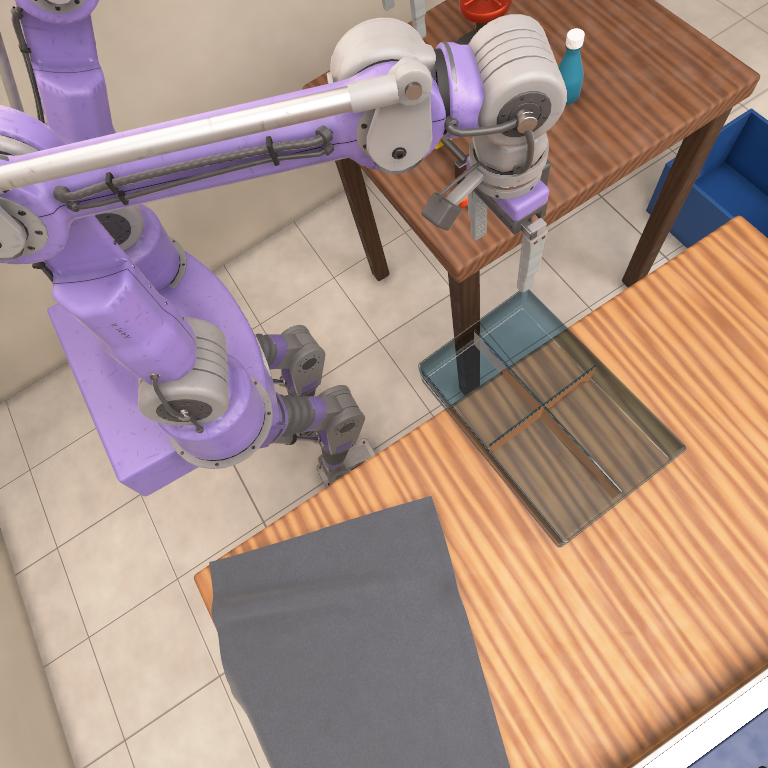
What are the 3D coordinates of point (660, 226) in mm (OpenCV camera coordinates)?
(719, -410, 1472)

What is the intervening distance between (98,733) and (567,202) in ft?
5.868

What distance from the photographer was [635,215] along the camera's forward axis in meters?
1.867

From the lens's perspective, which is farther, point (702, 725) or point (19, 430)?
point (19, 430)

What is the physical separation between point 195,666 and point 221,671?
0.258ft

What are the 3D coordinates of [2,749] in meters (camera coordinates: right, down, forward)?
(-0.924, 0.885, 1.371)

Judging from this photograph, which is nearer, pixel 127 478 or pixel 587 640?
pixel 587 640

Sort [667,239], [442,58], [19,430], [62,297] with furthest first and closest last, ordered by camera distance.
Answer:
[19,430], [667,239], [62,297], [442,58]

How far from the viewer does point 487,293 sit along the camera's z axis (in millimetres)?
1850

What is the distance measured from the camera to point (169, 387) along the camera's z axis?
0.696 metres

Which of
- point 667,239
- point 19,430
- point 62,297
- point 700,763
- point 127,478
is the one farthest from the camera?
point 19,430

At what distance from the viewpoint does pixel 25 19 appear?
2.200 feet

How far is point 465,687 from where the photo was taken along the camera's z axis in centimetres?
77.8

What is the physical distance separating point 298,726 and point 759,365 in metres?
0.869

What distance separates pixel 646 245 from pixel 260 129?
4.813ft

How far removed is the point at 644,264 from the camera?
163.3 cm

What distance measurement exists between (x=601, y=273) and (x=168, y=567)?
1.619 meters

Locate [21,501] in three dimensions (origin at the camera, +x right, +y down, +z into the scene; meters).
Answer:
(-1.182, 0.383, 1.846)

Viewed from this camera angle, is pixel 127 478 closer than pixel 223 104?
Yes

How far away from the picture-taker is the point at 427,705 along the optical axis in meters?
0.777

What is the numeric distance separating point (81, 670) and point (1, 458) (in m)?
0.770

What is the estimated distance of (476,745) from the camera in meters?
0.752

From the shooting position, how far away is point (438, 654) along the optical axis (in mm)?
798
